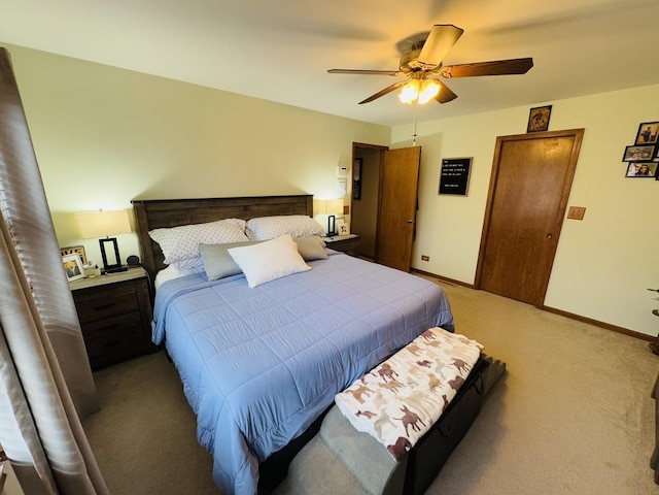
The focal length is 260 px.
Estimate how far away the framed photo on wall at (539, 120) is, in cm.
285.2
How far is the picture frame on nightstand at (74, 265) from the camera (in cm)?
197.7
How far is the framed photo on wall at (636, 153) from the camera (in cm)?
236.1
